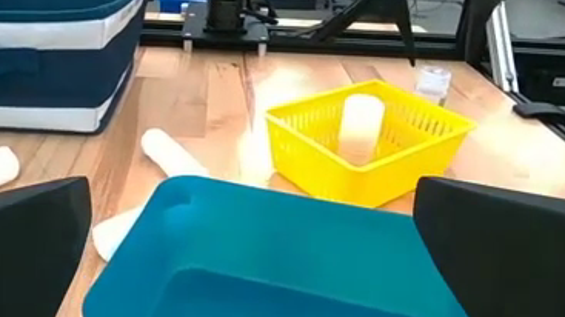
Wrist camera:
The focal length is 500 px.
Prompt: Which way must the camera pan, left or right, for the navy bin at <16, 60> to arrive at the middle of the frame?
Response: Left.

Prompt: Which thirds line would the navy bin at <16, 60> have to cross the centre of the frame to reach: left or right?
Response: Right.

